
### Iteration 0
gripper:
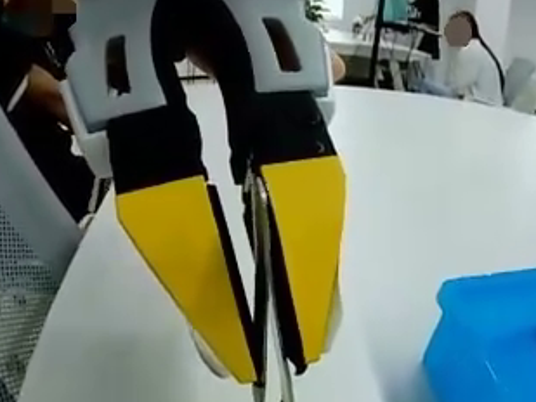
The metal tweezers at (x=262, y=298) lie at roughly 8.1 centimetres from the camera.
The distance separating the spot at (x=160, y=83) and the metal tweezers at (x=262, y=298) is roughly 6.0 centimetres.

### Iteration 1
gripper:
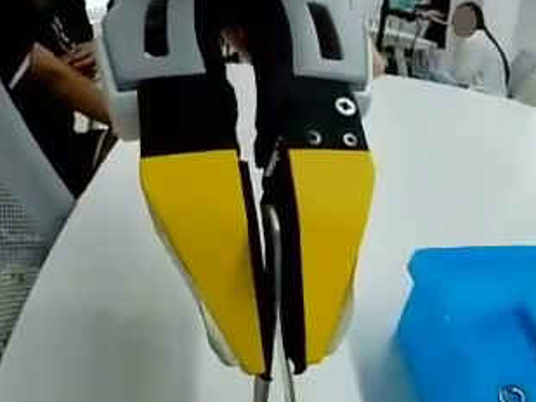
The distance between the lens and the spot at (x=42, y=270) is 21.6 centimetres.
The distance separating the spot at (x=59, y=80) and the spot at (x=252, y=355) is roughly 81.2 centimetres.
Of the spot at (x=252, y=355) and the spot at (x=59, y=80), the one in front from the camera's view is the spot at (x=252, y=355).
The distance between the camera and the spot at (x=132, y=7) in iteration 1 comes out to 8.9 centimetres.
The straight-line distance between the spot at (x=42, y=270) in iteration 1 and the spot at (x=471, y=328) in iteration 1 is 28.1 centimetres.
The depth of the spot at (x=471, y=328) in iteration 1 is 18.7 centimetres.
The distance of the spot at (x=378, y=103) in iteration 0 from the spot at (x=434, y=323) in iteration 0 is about 55.7 centimetres.
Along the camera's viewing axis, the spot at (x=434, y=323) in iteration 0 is 20.2 centimetres out.
